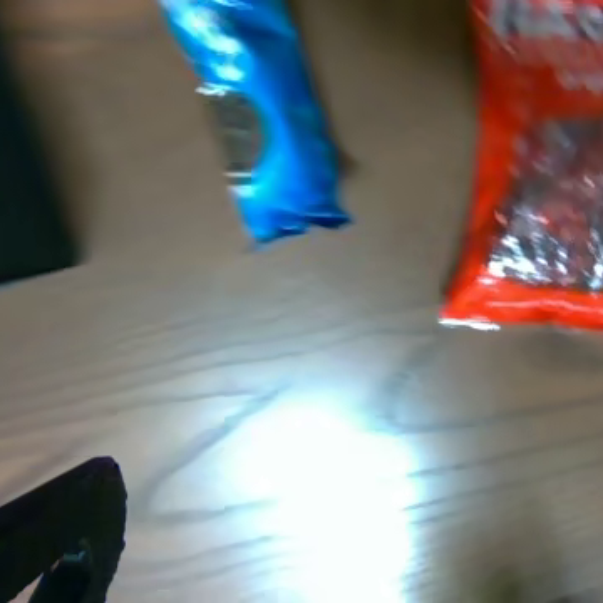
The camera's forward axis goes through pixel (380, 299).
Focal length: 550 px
Operator: Relative to the gripper's fingertips, what are the x, y and z of the blue Oreo pack? Camera axes x forward, y left, z up; units m.
Robot: (0.112, 0.054, 0.134)
